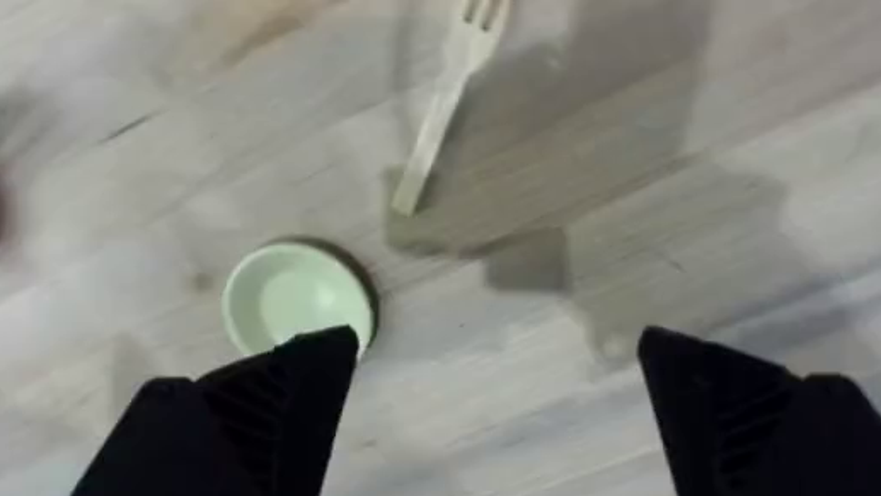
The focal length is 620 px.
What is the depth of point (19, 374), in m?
0.367
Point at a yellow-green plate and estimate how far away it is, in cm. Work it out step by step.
Location: (295, 295)
Edges: (222, 294), (375, 298)
Size in the image = sqrt((375 - 222)**2 + (298 - 294)**2) = 153 px
Physical size ~ 8.1 cm
Depth = focal length * physical size / size in the image = 620 * 8.1 / 153 = 32.8 cm
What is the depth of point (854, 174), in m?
0.295
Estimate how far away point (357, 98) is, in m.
0.299
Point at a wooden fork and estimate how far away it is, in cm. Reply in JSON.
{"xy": [454, 92], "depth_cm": 29.1}
